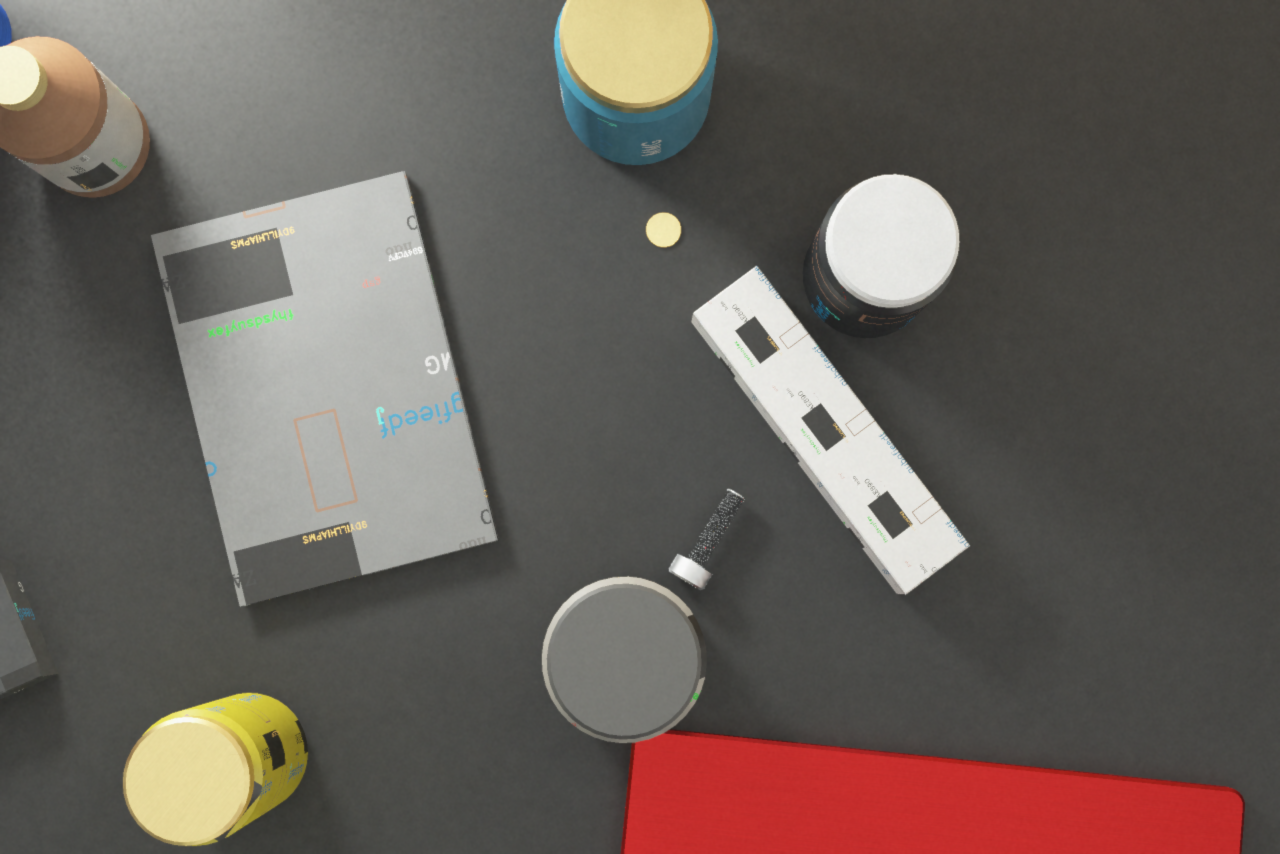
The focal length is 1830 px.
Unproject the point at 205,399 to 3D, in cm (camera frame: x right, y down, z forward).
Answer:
(-24.6, -1.6, 103.6)

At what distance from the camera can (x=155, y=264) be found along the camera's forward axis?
105.5 centimetres

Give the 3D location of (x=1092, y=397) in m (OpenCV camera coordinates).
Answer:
(0.260, -0.017, 1.049)

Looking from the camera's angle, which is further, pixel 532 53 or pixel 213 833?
pixel 532 53

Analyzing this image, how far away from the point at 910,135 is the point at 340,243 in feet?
1.099

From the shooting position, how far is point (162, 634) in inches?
40.85

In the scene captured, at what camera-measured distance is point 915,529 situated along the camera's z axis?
100.6 centimetres

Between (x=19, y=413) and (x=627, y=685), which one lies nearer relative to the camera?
(x=627, y=685)

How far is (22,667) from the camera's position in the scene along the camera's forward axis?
1008 millimetres

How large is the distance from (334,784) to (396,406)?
216mm

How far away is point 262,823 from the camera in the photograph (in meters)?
1.029

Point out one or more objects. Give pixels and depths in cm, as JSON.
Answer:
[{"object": "jar", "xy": [880, 256], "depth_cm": 93.5}, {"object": "bolt", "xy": [695, 564], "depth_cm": 101.9}]

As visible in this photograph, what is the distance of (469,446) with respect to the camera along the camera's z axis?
1.034 meters

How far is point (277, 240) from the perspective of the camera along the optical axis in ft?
3.423

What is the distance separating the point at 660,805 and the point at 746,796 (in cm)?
4.8

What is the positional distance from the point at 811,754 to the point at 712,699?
0.063m

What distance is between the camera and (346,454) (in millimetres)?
1033

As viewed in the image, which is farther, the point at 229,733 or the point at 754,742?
the point at 754,742
